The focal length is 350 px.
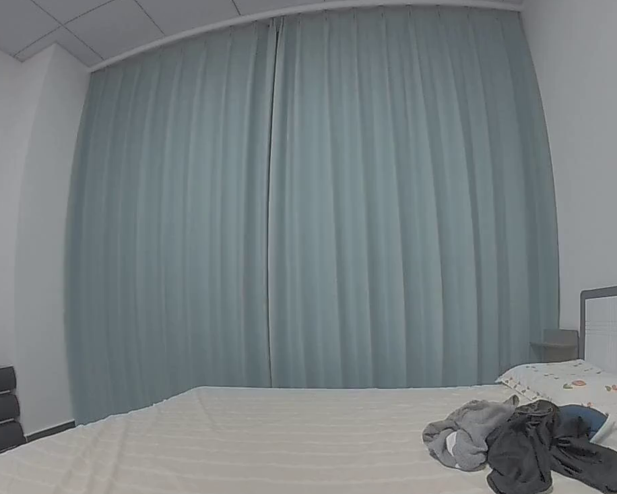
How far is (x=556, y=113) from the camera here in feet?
5.799

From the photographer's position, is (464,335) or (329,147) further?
(329,147)

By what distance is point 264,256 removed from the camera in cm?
209.2

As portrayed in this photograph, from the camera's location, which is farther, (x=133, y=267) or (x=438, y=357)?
(x=133, y=267)

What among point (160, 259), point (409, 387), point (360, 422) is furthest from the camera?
point (160, 259)

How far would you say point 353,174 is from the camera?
2085 millimetres

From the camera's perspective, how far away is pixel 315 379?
6.168 feet

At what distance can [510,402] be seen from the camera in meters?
0.736

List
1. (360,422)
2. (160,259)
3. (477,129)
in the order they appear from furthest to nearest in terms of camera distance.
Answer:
(160,259)
(477,129)
(360,422)

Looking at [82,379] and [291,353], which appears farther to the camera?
[82,379]

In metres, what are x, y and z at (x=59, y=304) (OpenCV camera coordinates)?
(-1.856, 0.310, 2.334)

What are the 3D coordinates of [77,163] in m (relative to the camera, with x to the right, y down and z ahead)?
(-1.808, -0.742, 2.605)

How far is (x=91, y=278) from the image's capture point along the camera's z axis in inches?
92.79

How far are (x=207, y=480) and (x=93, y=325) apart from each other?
216.2cm

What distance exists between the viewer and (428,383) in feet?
5.708

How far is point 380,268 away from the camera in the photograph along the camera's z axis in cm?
193.7

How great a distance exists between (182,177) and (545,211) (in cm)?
225.8

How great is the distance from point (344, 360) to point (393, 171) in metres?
1.124

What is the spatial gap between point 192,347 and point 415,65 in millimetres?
2252

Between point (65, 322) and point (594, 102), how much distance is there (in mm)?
3521

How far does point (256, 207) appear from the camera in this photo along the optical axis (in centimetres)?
216.6

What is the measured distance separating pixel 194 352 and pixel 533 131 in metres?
2.494

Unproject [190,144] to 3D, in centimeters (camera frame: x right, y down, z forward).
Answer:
(-78.5, -70.3, 237.1)
